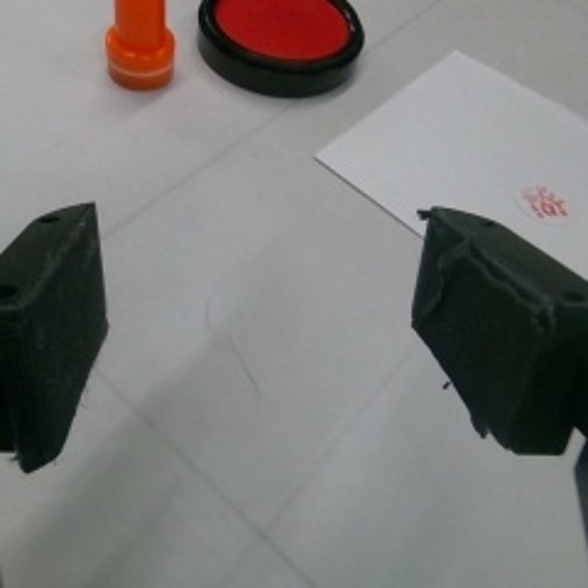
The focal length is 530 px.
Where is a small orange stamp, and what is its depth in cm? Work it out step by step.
Position in the image: (140, 45)
Edge pixels: (106, 45), (175, 45)
Size in pixels = 175 - 106 = 69 px
Actual size ≈ 2.5 cm
Depth = focal length · actual size / size in pixels = 530 · 2.5 / 69 = 19.2 cm
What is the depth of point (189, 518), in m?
0.125
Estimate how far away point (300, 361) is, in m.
0.150
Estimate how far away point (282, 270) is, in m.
0.165
